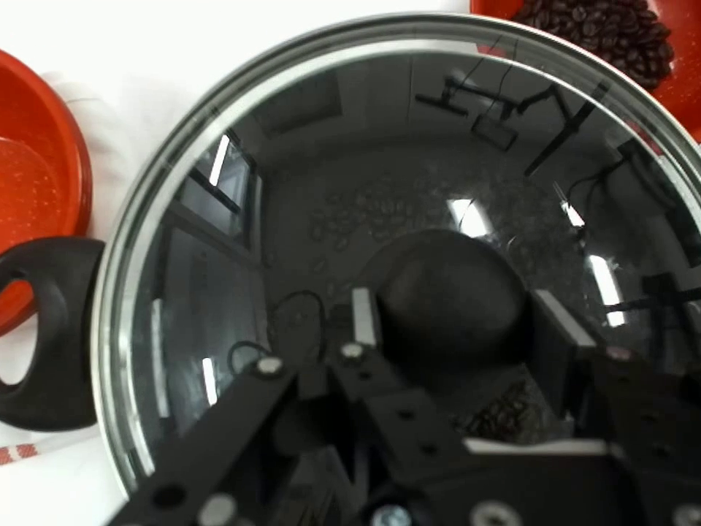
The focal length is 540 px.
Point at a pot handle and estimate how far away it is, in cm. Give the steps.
Location: (45, 404)
Opposite edges: (21, 427), (30, 241)
Size in pixels = √((30 - 21)² + (427 - 241)²) = 186 px
Actual size ≈ 8.1 cm
Distance = focal length × actual size / size in pixels = 540 × 8.1 / 186 = 23.5 cm
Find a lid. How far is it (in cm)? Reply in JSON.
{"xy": [415, 123], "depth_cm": 22.9}
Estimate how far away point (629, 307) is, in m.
0.214
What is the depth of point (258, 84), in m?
0.220
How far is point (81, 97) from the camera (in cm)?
34.1
